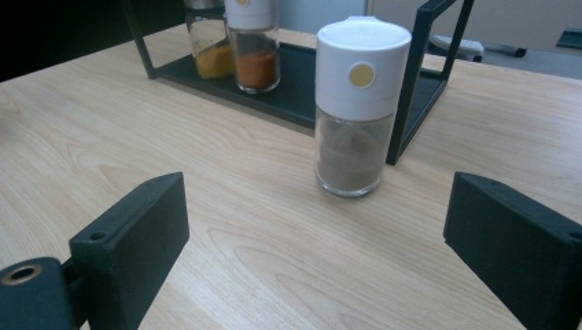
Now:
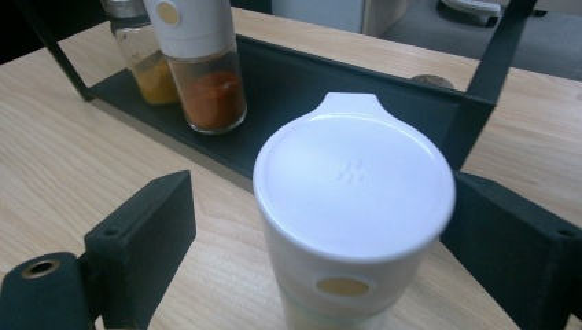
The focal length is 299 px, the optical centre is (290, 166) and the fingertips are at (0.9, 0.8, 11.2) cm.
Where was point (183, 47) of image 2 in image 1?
[247, 21]
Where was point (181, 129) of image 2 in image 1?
[231, 91]
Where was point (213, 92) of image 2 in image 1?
[260, 59]
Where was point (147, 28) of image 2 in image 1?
[212, 20]
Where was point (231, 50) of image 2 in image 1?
[276, 28]
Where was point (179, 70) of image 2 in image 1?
[239, 41]
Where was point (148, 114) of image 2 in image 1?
[204, 83]
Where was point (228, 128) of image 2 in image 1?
[267, 89]
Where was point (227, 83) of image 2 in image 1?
[270, 54]
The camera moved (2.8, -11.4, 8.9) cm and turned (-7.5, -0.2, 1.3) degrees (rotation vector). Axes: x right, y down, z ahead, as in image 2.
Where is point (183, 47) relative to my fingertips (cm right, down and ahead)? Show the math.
Same point in image 1: (247, 21)
Lens distortion: small
Corrected for the turn = (247, 21) rotated by (7.5, 0.2, -1.3) degrees = (241, -30)
Disparity in y = -30 − 47 = -77 px
Pixels from centre = -30 − 166 = -196 px
Depth = (focal length × move down − pixels from centre × move ahead) ÷ disparity = (299 × (-11.4) − (-196) × 8.9) ÷ (-77) = (-3408.6 − (-1744.4)) ÷ (-77) = -1664.2 ÷ (-77) = 21.6 cm
Right of the camera = (x − centre x) × depth ÷ focal length = (183 − 290) × 21.6 ÷ 299 = -7.7 cm
Down from the camera = (y − centre y) × depth ÷ focal length = (47 − 166) × 21.6 ÷ 299 = -8.6 cm
From the fingertips = (right, down, depth) − fingertips = (-7.7, -8.6, 21.6) − (0.9, 0.8, 11.2) = (-8.6, -9.4, 10.4) cm
If I closed now, would that point be between the fingertips? no
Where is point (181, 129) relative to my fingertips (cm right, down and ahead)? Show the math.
Same point in image 1: (231, 91)
Lens distortion: small
Corrected for the turn = (231, 91) rotated by (7.5, 0.2, -1.3) degrees = (227, 49)
Disparity in y = 49 − 129 = -80 px
Pixels from centre = 49 − 166 = -117 px
Depth = (focal length × move down − pixels from centre × move ahead) ÷ disparity = (299 × (-11.4) − (-117) × 8.9) ÷ (-80) = (-3408.6 − (-1041.3)) ÷ (-80) = -2367.3 ÷ (-80) = 29.6 cm
Right of the camera = (x − centre x) × depth ÷ focal length = (181 − 290) × 29.6 ÷ 299 = -10.8 cm
Down from the camera = (y − centre y) × depth ÷ focal length = (129 − 166) × 29.6 ÷ 299 = -3.7 cm
From the fingertips = (right, down, depth) − fingertips = (-10.8, -3.7, 29.6) − (0.9, 0.8, 11.2) = (-11.7, -4.5, 18.4) cm
If I closed now, would that point be between the fingertips? no
